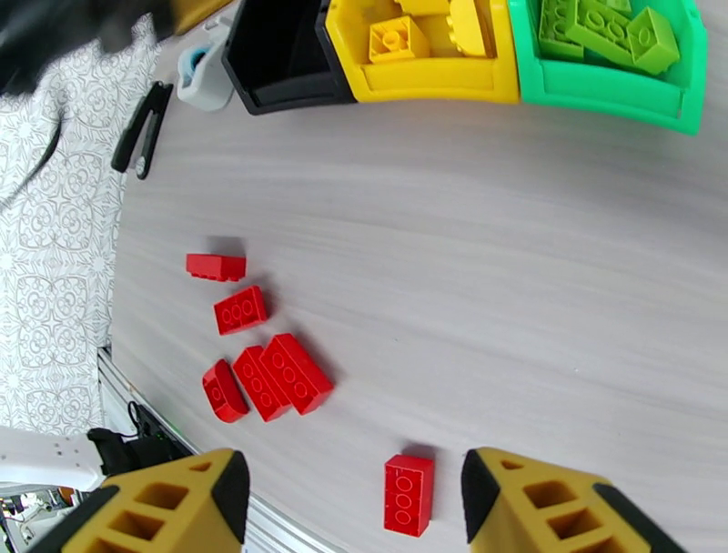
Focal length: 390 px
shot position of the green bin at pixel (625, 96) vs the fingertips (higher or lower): higher
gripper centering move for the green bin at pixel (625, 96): right: 144 mm; up: 105 mm
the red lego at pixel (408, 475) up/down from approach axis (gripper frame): down: 152 mm
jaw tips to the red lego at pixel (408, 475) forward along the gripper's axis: 98 mm
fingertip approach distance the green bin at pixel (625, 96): 125 mm
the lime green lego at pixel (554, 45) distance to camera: 183 mm
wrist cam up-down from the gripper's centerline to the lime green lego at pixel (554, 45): up: 133 mm
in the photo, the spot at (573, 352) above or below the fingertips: above
